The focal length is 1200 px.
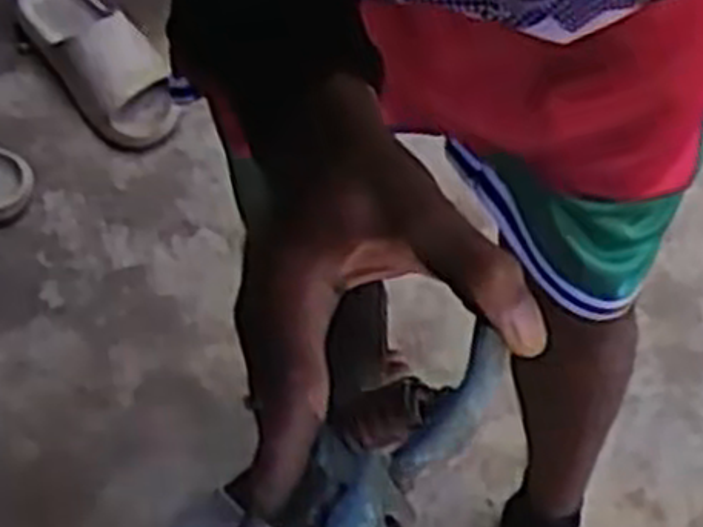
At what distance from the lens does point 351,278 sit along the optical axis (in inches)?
16.56

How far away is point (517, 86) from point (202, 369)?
760 mm

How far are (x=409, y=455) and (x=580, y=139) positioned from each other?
40.4 cm

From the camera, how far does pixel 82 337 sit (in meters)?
1.435

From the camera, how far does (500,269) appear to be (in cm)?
40.6

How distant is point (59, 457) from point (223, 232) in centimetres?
34.7

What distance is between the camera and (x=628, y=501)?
1.353 m

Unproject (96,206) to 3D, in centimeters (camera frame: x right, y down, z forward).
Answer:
(-33.4, -7.4, 157.5)

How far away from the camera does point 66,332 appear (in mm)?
1439

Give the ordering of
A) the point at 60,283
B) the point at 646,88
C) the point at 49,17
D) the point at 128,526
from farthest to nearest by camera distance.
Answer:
1. the point at 49,17
2. the point at 60,283
3. the point at 128,526
4. the point at 646,88

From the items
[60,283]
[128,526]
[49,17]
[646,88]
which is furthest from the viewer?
[49,17]

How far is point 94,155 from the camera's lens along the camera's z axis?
161.4cm

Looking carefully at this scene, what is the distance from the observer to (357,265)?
16.64 inches

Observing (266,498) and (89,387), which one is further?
(89,387)

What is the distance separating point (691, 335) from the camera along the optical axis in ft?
4.882

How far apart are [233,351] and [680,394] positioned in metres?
0.543

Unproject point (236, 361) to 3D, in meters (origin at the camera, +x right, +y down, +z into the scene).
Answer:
(-0.137, 0.117, 1.420)

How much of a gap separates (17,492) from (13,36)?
70.0 centimetres

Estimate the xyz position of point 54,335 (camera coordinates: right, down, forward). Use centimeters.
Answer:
(-35.6, 8.7, 144.1)

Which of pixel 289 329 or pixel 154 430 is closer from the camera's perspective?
pixel 289 329

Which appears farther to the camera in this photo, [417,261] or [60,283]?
[60,283]

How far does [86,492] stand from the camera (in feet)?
4.385

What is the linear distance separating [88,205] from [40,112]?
163mm
